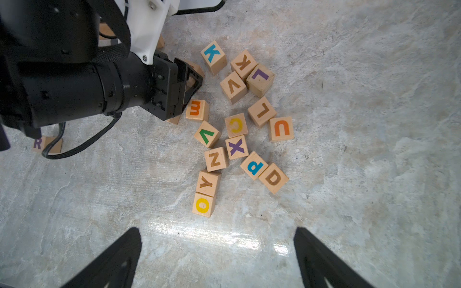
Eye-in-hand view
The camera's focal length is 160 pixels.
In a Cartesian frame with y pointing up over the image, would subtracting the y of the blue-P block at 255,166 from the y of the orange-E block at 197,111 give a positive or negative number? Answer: positive
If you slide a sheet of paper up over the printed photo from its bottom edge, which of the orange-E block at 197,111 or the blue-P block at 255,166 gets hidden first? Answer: the blue-P block
